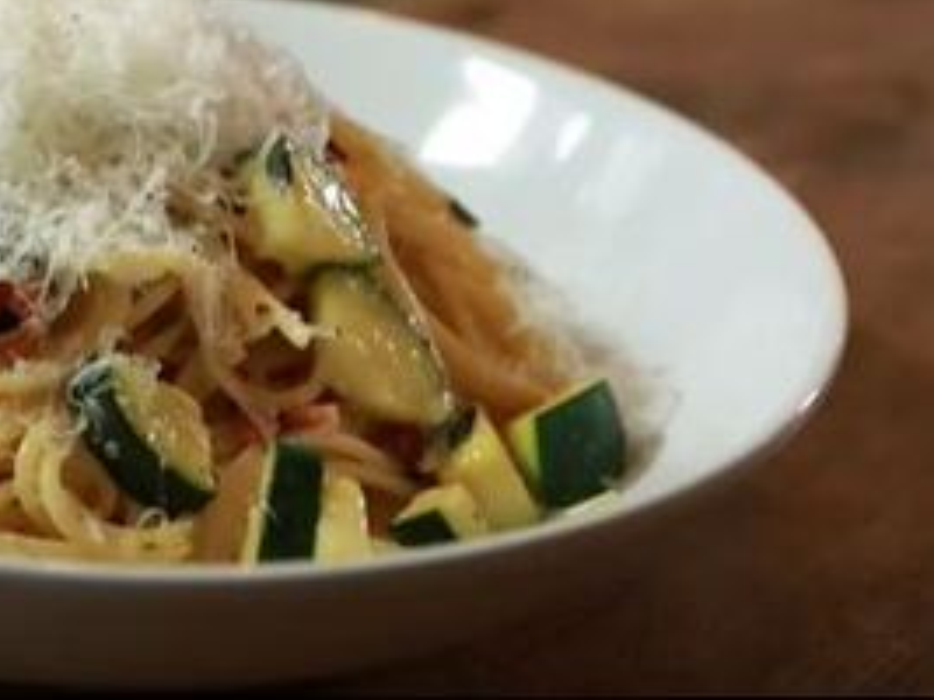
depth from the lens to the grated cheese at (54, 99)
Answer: 26.7 in.
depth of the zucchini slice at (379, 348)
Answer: 26.6 in.
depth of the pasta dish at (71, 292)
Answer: 26.1 in.
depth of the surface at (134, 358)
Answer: 25.9 in.
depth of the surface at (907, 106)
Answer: 36.0 in.
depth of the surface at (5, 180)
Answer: 26.4 in.
